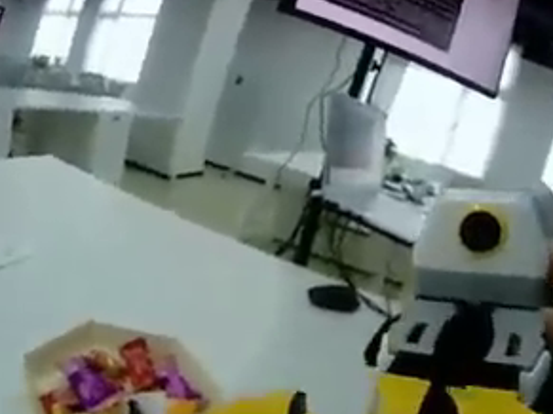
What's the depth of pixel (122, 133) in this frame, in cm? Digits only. 312.0
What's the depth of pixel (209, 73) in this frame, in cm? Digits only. 431.1
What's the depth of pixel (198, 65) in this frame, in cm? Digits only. 411.4
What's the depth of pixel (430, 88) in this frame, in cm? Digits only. 427.0
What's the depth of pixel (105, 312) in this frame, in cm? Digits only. 51.3
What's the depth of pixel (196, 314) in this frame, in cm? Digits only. 57.3
